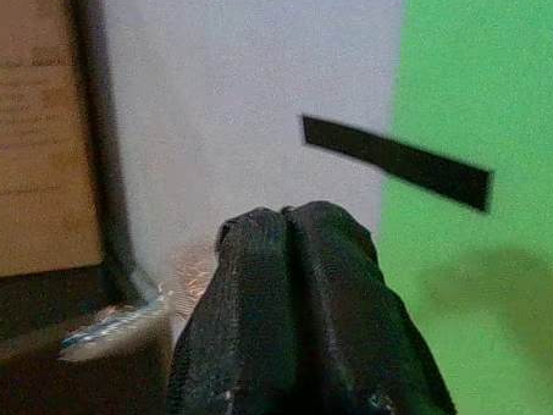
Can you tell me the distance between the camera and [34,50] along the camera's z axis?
1.671ft

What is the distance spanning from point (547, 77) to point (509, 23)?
0.019m

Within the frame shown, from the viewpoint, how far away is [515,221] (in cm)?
15.6

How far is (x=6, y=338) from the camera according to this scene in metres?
0.511

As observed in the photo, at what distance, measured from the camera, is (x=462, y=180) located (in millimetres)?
170

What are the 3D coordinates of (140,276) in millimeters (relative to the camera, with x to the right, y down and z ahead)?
(-171, 86, 617)

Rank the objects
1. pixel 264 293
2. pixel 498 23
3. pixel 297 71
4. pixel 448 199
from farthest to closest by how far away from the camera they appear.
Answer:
pixel 297 71 → pixel 448 199 → pixel 498 23 → pixel 264 293

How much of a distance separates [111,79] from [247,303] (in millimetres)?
568

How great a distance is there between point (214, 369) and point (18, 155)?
1.881ft

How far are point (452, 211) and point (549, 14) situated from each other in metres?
0.071

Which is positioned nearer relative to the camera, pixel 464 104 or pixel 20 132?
pixel 464 104

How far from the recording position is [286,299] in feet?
0.221

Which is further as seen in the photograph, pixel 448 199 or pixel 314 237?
pixel 448 199

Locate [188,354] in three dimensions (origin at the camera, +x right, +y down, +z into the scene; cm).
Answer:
(-1.2, 1.9, 6.5)

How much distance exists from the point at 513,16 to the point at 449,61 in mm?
25

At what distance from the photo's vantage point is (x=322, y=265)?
7.3 centimetres

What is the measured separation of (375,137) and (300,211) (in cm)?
11.9

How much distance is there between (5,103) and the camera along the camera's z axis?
1.715ft

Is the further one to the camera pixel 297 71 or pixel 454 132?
pixel 297 71

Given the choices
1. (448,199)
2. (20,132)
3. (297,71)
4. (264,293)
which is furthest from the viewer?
(20,132)

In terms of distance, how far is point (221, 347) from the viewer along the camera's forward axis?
0.200 feet

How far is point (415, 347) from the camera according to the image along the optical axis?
6.6cm

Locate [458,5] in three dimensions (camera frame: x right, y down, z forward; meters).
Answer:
(0.057, -0.063, 0.154)
